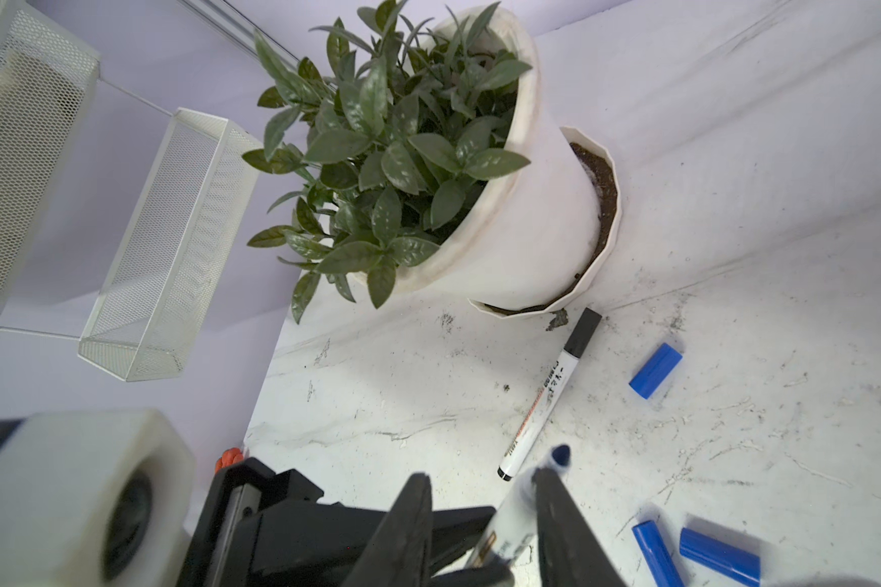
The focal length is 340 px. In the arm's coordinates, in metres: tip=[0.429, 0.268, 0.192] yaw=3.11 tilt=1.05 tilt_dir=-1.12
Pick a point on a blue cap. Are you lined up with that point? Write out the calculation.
Blue cap: pixel (728, 560)
Where the gripper would land if it went straight down: (642, 466)
Offset right in the picture ≈ 0.037 m
Offset up in the picture ≈ -0.040 m
Picture right, in the arm's axes = (cos(yaw), sin(yaw)) = (cos(3.11), sin(3.11)) = (-1.000, 0.032)
Picture up, in the arm's axes = (-sin(yaw), cos(yaw)) = (-0.032, -1.000)
Move = offset right × picture right + offset up × picture up = 0.037 × (-1.000, 0.032) + (-0.040) × (-0.032, -1.000) = (-0.036, 0.041) m
Goal = tip + move = (0.429, 0.268) + (-0.036, 0.041) = (0.393, 0.309) m
Length of the move = √((-0.036)² + 0.041²) = 0.055 m
Lined up (within 0.02 m)? 0.055 ≥ 0.02, so no
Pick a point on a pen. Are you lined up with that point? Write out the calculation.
Pen: pixel (567, 362)
Where the gripper would land if it went straight down: (642, 466)
Offset right in the picture ≈ -0.035 m
Offset up in the picture ≈ 0.064 m
Picture right, in the arm's axes = (cos(yaw), sin(yaw)) = (cos(3.11), sin(3.11)) = (-1.000, 0.032)
Picture up, in the arm's axes = (-sin(yaw), cos(yaw)) = (-0.032, -1.000)
Move = offset right × picture right + offset up × picture up = -0.035 × (-1.000, 0.032) + 0.064 × (-0.032, -1.000) = (0.033, -0.065) m
Goal = tip + move = (0.429, 0.268) + (0.033, -0.065) = (0.462, 0.203) m
Length of the move = √(0.033² + (-0.065)²) = 0.073 m
Lined up (within 0.02 m)? 0.073 ≥ 0.02, so no
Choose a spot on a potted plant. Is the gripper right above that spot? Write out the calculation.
Potted plant: pixel (429, 122)
Where the gripper would land if it went straight down: (642, 466)
Offset right in the picture ≈ -0.022 m
Offset up in the picture ≈ 0.141 m
Picture right, in the arm's axes = (cos(yaw), sin(yaw)) = (cos(3.11), sin(3.11)) = (-1.000, 0.032)
Picture up, in the arm's axes = (-sin(yaw), cos(yaw)) = (-0.032, -1.000)
Move = offset right × picture right + offset up × picture up = -0.022 × (-1.000, 0.032) + 0.141 × (-0.032, -1.000) = (0.017, -0.142) m
Goal = tip + move = (0.429, 0.268) + (0.017, -0.142) = (0.446, 0.126) m
Length of the move = √(0.017² + (-0.142)²) = 0.143 m
Lined up (within 0.02 m)? 0.143 ≥ 0.02, so no
